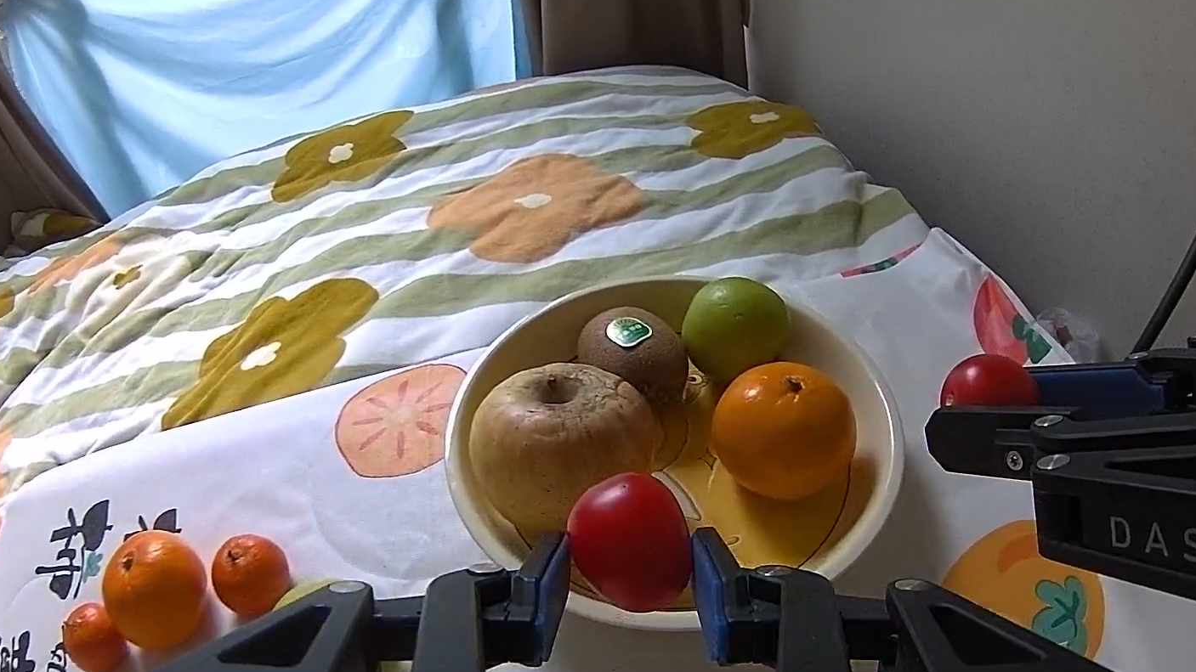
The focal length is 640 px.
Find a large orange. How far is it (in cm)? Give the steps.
Location: (781, 432)
Endpoints: (738, 376), (828, 482)
Size in pixels = sqrt((828 - 738)^2 + (482 - 376)^2) = 139 px
Actual size: about 5.8 cm
Depth = focal length * actual size / size in pixels = 640 * 5.8 / 139 = 26.7 cm
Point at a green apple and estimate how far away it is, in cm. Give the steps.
Location: (734, 329)
Endpoints: (686, 350), (782, 300)
Size in pixels = sqrt((782 - 686)^2 + (350 - 300)^2) = 108 px
Actual size: about 5.3 cm
Depth = focal length * actual size / size in pixels = 640 * 5.3 / 108 = 31.4 cm
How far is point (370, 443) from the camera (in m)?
0.317
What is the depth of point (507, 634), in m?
0.104
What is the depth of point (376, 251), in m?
0.771
